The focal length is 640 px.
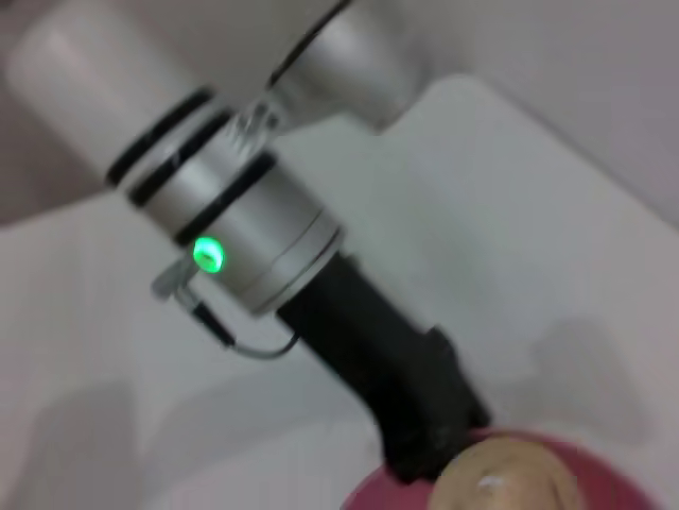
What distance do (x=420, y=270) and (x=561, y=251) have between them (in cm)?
11.3

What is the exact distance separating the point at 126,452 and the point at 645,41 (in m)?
0.464

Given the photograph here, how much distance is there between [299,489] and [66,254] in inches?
13.87

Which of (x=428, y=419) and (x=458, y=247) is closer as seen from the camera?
(x=428, y=419)

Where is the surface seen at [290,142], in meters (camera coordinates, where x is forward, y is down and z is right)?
(0.684, -0.121, -0.060)

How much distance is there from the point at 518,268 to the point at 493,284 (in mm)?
26

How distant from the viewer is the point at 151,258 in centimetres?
59.8

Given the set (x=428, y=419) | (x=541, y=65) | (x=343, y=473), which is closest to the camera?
(x=428, y=419)

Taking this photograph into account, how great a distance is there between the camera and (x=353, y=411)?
1.473 feet

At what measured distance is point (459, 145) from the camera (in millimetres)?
637

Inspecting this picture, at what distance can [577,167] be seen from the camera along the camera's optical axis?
581 mm

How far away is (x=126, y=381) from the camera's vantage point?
500mm

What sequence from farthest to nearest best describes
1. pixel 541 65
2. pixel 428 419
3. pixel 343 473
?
pixel 541 65 > pixel 343 473 > pixel 428 419

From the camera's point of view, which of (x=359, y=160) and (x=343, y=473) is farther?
(x=359, y=160)

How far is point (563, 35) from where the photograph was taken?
53.4 cm

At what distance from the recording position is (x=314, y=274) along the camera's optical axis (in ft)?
0.913

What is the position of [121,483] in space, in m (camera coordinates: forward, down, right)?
(0.442, 0.155, -0.153)

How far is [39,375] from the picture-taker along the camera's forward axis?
521 millimetres

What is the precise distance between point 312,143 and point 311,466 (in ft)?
1.190

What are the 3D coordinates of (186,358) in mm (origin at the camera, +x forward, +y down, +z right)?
(505, 80, -126)

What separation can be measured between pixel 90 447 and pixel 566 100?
1.568 ft

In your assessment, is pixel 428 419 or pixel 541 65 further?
pixel 541 65

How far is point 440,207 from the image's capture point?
22.72 inches
